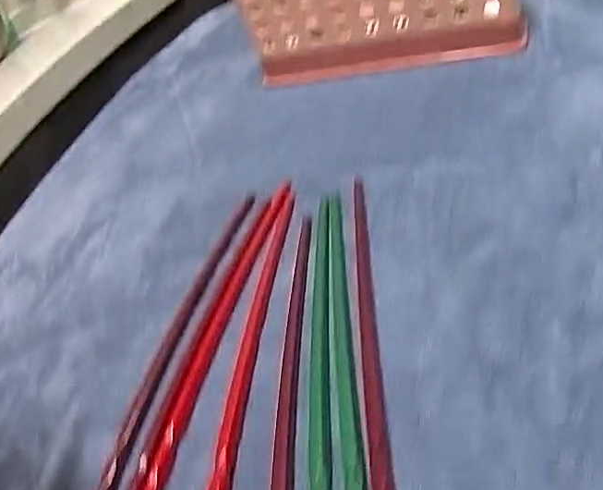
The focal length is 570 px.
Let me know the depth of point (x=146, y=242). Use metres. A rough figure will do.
Roughly 0.33 m from the viewpoint.
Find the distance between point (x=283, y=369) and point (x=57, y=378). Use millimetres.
Looks like 138 mm.
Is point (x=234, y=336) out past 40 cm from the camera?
nope
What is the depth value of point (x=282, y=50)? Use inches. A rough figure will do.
Roughly 15 in from the viewpoint.
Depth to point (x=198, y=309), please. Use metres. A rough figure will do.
About 0.27 m.
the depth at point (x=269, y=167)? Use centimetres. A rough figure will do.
Roughly 33 cm from the viewpoint.
